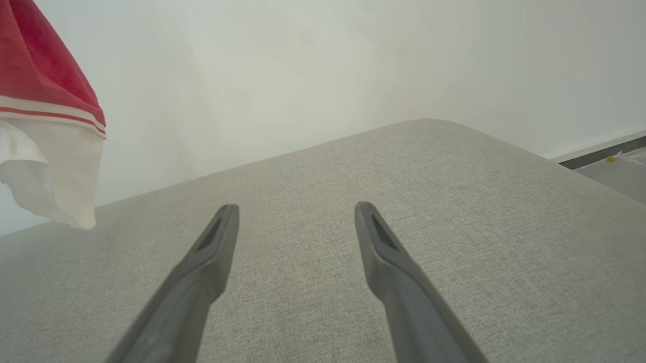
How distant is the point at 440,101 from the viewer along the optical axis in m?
0.67

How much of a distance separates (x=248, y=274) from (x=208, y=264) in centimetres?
16.4

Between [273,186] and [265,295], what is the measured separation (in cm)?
16.7

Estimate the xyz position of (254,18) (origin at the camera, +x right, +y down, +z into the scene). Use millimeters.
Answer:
(-123, -290, 529)

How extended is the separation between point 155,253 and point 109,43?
16.95 inches

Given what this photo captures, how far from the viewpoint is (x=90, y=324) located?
20.7 cm

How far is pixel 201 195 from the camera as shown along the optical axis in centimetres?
37.3

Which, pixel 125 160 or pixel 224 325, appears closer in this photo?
pixel 224 325

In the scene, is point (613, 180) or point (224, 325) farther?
point (613, 180)

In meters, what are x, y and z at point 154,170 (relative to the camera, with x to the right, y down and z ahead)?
(-0.352, -0.024, 0.591)

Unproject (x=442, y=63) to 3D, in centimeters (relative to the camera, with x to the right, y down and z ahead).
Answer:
(25.0, -24.5, 63.6)

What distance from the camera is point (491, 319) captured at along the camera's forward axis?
175mm

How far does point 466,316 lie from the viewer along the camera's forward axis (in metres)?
0.18

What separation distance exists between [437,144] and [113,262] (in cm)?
40.8

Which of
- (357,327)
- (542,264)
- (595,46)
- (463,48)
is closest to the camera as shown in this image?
(357,327)

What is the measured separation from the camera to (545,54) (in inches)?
26.54

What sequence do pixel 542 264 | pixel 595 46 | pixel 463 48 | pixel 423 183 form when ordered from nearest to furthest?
pixel 542 264, pixel 423 183, pixel 463 48, pixel 595 46

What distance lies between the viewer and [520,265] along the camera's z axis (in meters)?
0.20

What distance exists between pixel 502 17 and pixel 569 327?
0.66 metres

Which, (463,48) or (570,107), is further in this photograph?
(570,107)

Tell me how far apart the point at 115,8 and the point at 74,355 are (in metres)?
0.53

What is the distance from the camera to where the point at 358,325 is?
18.3 centimetres

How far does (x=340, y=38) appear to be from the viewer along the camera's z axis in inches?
22.62
